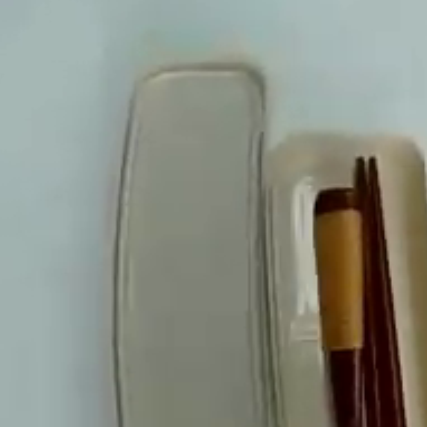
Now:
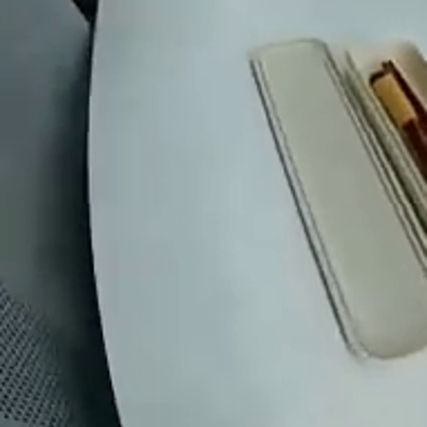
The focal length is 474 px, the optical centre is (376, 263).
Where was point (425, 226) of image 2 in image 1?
out of view
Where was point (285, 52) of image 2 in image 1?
[196, 84]
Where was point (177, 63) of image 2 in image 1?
[34, 66]
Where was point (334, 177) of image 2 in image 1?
[185, 410]
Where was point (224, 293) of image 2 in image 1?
out of view
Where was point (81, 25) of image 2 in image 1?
out of view
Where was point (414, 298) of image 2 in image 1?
out of view
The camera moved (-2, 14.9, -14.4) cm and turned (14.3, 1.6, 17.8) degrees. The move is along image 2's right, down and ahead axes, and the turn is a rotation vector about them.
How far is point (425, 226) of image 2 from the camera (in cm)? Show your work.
In image 1: out of view, so can't triangulate
Depth ~ 25.7 cm
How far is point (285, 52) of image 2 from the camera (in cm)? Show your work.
In image 1: (196, 84)
Lens distortion: too large to triangulate
Depth ~ 31.8 cm
